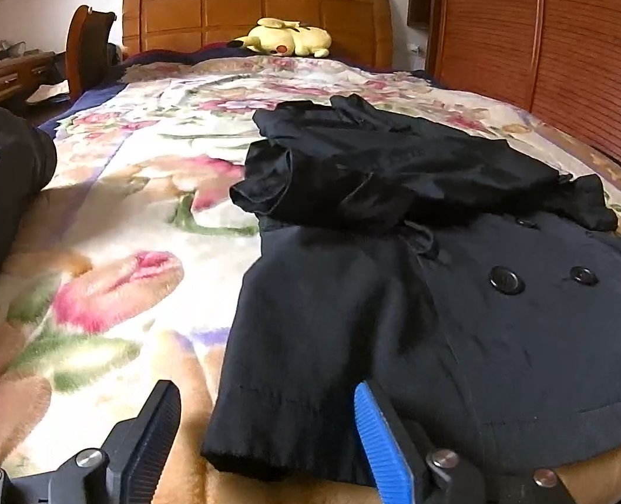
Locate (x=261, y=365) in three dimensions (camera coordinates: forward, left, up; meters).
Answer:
(0.108, 0.015, -0.035)

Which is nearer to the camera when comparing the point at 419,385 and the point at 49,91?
the point at 419,385

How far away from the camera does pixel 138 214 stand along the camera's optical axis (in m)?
0.261

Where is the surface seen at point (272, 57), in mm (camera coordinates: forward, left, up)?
(1370, 136, 827)

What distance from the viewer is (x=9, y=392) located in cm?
10.7

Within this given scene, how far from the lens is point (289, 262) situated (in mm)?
156

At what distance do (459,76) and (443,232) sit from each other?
145.9 cm

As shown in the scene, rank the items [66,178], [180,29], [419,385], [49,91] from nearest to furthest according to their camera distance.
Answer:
[419,385], [66,178], [49,91], [180,29]

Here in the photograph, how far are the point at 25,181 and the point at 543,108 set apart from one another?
1325mm

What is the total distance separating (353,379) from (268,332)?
0.033 meters

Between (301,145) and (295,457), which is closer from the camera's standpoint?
(295,457)

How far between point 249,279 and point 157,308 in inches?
2.20

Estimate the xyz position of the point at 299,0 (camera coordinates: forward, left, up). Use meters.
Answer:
(1.480, 0.012, 1.247)

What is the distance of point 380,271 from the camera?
162 millimetres

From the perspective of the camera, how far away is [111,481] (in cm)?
5.3

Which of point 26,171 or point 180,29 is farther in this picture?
point 180,29

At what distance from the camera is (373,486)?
3.71 inches

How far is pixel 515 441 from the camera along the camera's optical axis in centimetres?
10.5

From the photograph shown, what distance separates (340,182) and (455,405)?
6.06 inches

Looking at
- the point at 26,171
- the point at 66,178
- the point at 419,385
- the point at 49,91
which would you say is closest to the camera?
the point at 419,385

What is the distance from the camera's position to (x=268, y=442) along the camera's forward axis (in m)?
0.088

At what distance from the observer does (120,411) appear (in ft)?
0.364
